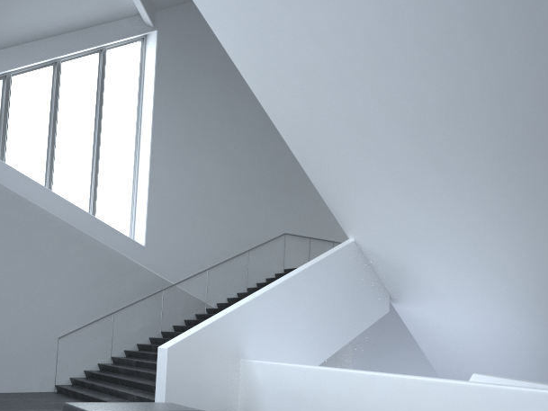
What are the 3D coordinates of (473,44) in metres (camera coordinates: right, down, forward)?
(2.28, -1.83, 9.26)

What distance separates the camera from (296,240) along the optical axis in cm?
2478

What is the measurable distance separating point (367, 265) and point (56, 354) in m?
7.60

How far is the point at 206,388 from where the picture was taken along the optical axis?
13410 millimetres

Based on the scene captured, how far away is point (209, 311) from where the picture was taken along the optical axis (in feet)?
71.6

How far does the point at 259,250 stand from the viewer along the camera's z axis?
23614 millimetres

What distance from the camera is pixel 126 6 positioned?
20461mm

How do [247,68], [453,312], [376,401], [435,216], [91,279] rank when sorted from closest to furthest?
1. [376,401]
2. [435,216]
3. [247,68]
4. [453,312]
5. [91,279]

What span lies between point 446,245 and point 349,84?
12.2 feet

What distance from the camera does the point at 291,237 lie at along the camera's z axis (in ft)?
80.8

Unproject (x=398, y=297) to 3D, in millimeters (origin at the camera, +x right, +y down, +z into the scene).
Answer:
(2866, 2124, 18424)

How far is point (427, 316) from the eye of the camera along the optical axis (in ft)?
58.7

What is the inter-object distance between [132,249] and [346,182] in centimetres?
732

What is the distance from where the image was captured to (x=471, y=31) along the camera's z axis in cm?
913

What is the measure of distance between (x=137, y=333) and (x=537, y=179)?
12.6 metres

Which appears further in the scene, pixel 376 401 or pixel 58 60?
pixel 58 60

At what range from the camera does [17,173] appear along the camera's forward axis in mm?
18365

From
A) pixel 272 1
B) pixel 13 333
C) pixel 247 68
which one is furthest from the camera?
pixel 13 333

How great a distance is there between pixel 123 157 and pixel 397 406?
1299 centimetres

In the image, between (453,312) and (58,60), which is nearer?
(453,312)

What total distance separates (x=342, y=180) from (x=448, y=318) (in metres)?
4.09

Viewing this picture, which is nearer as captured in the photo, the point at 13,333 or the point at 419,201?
the point at 419,201

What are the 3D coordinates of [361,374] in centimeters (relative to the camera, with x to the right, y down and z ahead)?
(120, 233, 1092)
